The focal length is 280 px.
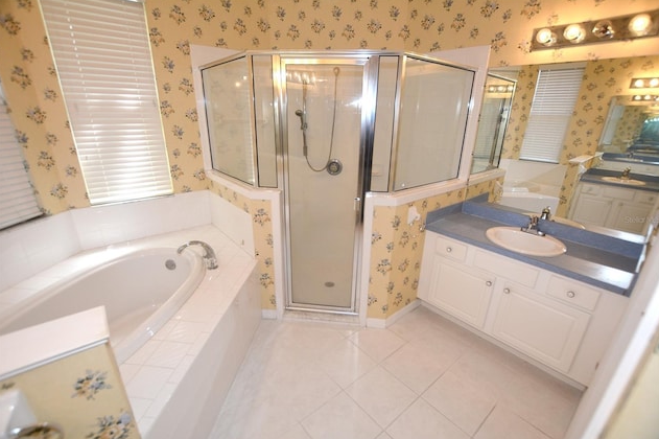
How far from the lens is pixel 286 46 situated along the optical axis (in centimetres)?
242

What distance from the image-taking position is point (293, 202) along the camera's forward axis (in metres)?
2.20

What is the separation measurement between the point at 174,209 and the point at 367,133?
1.76m

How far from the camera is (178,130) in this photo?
89.8 inches

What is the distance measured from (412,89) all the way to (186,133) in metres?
1.79

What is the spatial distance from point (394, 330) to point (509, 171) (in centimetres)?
147

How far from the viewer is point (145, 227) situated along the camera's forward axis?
2.34 metres

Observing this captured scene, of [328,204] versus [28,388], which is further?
[328,204]

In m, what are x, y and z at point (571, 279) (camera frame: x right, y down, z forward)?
(1.29, 0.32, 1.52)

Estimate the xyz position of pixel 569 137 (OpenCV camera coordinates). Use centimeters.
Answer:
(152, -52, 180)

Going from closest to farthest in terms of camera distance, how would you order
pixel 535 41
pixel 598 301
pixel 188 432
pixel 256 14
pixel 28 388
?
pixel 28 388 → pixel 188 432 → pixel 598 301 → pixel 535 41 → pixel 256 14

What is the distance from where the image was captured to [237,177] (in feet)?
7.23

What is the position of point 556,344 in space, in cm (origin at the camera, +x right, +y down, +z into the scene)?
(130, 71, 163)

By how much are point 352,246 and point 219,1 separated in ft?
6.98

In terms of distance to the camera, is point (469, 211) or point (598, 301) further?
point (469, 211)

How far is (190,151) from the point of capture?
2.38 metres

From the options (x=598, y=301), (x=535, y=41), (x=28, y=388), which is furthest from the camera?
(x=535, y=41)

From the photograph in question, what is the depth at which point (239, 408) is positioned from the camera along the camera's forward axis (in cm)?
154

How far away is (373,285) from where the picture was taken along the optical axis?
2080 mm

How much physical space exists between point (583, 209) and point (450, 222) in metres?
0.78

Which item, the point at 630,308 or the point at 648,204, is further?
the point at 648,204

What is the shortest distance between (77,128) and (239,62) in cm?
121

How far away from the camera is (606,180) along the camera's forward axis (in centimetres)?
169
